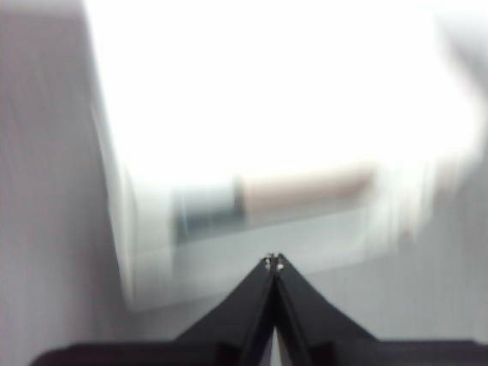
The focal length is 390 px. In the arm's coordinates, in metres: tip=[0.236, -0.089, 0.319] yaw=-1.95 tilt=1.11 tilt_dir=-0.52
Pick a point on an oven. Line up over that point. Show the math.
Oven: pixel (275, 137)
Spot straight below the gripper: below the image
Gap right in the image ≈ 0.024 m
Gap up in the image ≈ 0.180 m
Image right, in the arm's axes = (cos(yaw), sin(yaw)) = (cos(-1.95), sin(-1.95)) = (-0.370, -0.929)
Image up, in the arm's axes = (-sin(yaw), cos(yaw)) = (0.929, -0.370)
Move = gap right × image right + gap up × image up = 0.024 × (-0.370, -0.929) + 0.180 × (0.929, -0.370) = (0.158, -0.089) m
New position = tip + move = (0.236, -0.089) + (0.158, -0.089) = (0.394, -0.178) m
Distance to move = √(0.158² + (-0.089)²) = 0.181 m
Lined up before moving (within 0.02 m)? 0.181 ≥ 0.02, so no
